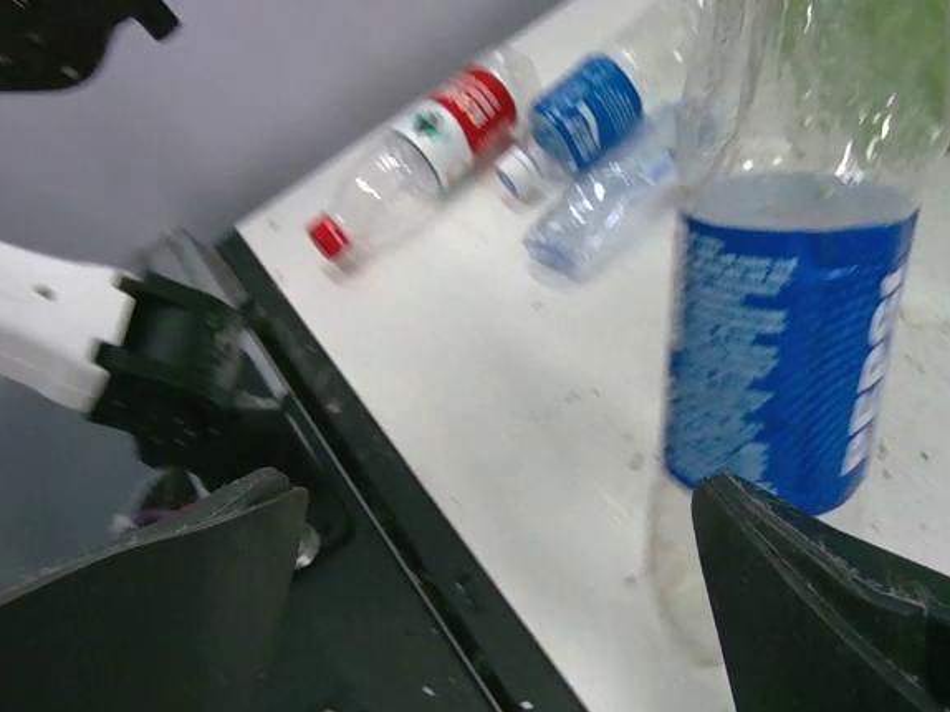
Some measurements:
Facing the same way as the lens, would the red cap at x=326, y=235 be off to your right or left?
Left.
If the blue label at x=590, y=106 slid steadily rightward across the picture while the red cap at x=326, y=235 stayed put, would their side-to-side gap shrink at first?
No.
